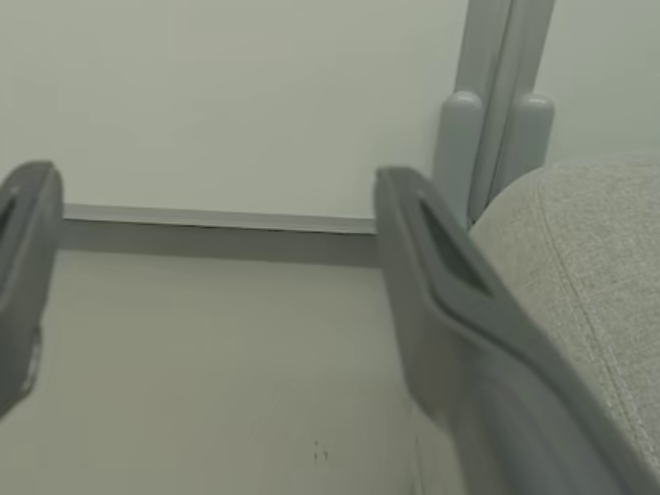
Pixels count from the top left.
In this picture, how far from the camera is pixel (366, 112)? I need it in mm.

~797 mm

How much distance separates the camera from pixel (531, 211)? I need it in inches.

~18.8 in

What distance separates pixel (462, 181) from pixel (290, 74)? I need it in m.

~0.208 m

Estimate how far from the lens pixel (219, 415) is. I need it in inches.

~29.1 in

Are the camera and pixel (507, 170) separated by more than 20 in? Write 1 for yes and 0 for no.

1

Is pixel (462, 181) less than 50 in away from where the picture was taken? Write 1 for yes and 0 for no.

1

